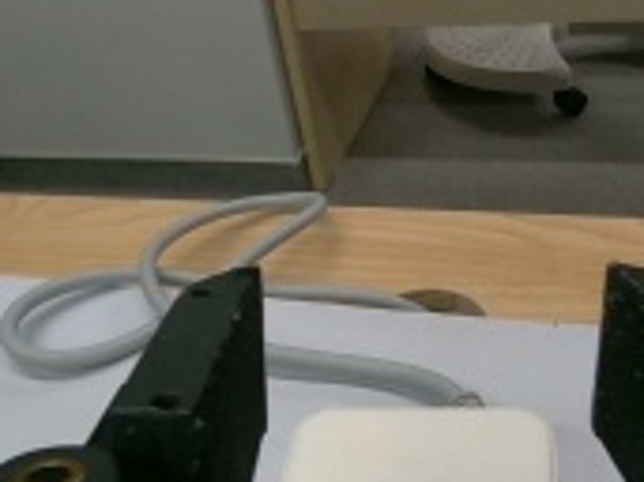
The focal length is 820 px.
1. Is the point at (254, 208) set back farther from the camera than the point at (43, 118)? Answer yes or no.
no
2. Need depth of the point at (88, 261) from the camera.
~0.40 meters
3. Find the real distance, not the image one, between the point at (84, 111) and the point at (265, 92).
~0.38 meters
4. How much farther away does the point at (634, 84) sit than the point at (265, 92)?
~0.33 meters
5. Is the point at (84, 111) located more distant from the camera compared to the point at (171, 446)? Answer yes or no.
yes
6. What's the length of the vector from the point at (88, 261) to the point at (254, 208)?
~0.08 meters
